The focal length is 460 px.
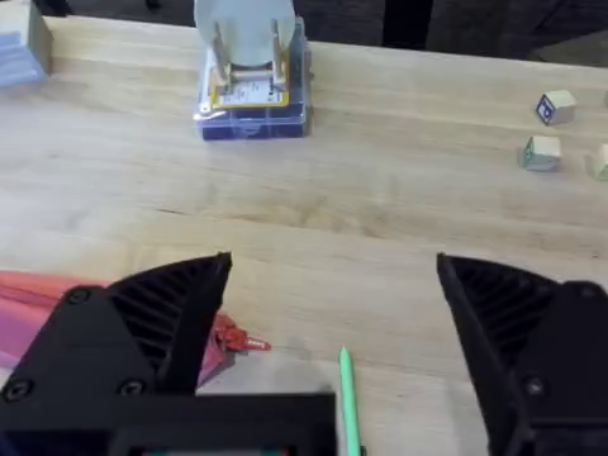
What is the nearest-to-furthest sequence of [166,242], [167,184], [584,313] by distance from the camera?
[584,313] → [166,242] → [167,184]

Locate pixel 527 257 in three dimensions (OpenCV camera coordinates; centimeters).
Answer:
(23.3, 3.1, 47.1)

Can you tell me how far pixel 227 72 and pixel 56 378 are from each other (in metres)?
0.50

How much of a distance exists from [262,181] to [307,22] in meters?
1.80

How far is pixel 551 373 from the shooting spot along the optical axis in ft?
0.35

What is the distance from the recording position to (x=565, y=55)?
1792 millimetres

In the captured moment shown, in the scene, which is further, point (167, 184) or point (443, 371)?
point (167, 184)

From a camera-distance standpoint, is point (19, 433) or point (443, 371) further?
point (443, 371)

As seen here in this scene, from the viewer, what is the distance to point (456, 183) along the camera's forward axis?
0.53 m

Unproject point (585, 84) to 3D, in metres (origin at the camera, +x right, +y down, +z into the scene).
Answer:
(0.378, -0.193, 0.598)

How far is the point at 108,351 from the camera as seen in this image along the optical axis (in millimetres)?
122

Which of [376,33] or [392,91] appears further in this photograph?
[376,33]

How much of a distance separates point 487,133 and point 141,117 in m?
0.44

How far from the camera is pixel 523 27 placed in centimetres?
206.7

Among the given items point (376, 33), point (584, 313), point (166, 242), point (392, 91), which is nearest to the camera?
point (584, 313)

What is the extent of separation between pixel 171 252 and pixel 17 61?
36.9 centimetres

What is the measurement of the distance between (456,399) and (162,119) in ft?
1.55

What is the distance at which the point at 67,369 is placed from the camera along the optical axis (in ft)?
0.39

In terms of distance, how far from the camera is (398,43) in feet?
5.07

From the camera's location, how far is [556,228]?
19.17 inches

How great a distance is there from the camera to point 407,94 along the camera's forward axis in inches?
23.79

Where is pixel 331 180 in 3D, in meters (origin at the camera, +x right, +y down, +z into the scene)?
(0.032, -0.055, 0.537)

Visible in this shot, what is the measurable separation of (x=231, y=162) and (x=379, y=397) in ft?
1.03
